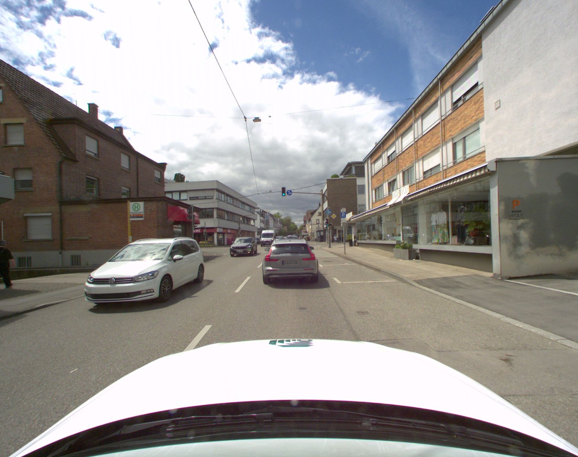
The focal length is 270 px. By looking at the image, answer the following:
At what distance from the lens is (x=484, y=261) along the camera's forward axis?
29.0 feet

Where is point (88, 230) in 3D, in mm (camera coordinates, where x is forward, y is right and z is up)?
(17162, -12960, -181)

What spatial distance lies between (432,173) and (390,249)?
536 cm

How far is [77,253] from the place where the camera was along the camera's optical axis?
17.1m

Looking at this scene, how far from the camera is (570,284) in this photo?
253 inches

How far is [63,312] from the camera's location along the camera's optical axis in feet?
19.7

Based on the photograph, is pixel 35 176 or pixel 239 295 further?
pixel 35 176

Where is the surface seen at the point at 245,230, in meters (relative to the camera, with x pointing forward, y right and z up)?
(68.89, -11.28, -0.57)

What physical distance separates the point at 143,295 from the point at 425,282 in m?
7.72

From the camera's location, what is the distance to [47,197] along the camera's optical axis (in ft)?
56.8

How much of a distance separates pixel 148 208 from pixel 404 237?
15822mm

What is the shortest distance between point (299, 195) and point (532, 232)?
22390mm

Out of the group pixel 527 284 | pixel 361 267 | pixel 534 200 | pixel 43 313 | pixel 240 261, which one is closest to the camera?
pixel 43 313

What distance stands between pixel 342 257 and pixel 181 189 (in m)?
42.3

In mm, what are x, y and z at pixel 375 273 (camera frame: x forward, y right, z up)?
(10563, 3426, -1754)

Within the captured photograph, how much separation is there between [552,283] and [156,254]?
11.1m

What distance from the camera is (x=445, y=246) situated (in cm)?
1052

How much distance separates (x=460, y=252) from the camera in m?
10.1

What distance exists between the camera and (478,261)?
9117mm

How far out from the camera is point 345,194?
151 feet

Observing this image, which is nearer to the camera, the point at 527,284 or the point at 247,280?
the point at 527,284

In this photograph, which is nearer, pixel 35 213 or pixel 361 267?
pixel 361 267

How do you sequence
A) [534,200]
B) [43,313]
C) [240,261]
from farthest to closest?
[240,261] → [534,200] → [43,313]
